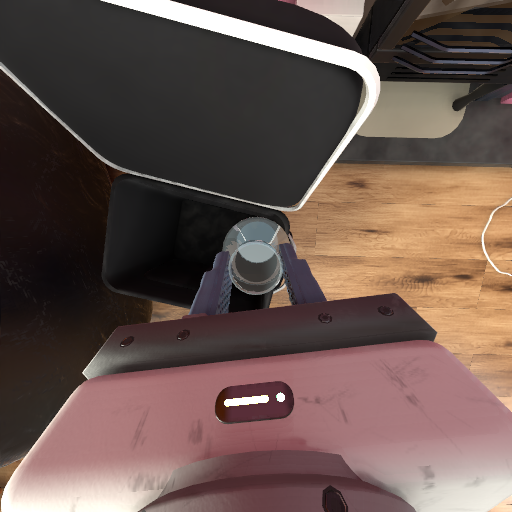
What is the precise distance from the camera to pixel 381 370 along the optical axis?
50 mm

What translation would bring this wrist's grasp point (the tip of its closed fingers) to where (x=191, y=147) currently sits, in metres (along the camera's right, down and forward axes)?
(-0.079, -0.136, 0.080)

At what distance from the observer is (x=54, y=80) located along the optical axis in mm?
192

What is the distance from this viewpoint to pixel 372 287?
29.12 inches

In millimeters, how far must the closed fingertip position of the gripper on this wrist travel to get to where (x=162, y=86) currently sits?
171

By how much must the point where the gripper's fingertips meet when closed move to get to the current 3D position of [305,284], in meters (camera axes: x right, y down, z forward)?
(0.027, 0.014, -0.058)

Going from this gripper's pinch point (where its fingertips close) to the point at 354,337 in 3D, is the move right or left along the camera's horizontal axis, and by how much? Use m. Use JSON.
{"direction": "right", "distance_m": 0.031}

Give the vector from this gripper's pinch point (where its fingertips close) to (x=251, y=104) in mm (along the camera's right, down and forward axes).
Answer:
(-3, -132, 6)

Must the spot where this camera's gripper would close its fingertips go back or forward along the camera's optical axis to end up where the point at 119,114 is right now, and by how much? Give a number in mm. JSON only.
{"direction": "forward", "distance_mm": 53}

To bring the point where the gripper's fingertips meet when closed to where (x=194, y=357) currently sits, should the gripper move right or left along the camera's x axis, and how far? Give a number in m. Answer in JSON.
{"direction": "left", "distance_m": 0.019}

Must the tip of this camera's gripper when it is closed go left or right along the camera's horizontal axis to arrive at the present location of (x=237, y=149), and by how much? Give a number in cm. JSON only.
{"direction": "left", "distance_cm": 2.1}

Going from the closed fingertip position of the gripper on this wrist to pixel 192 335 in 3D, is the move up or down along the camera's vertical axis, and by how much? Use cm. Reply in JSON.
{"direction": "down", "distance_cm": 2.6}

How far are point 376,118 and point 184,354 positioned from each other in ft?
2.659

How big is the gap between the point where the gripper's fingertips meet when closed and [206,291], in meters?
0.061

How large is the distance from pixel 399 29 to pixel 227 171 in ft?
1.286

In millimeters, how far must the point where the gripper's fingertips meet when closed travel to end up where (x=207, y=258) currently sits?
579

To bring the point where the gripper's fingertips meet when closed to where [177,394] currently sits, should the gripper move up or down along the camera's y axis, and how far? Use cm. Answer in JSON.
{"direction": "down", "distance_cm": 3.5}

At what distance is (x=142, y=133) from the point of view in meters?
0.239

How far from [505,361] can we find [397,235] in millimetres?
701

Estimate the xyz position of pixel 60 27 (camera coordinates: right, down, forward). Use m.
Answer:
(-0.145, -0.169, 0.146)
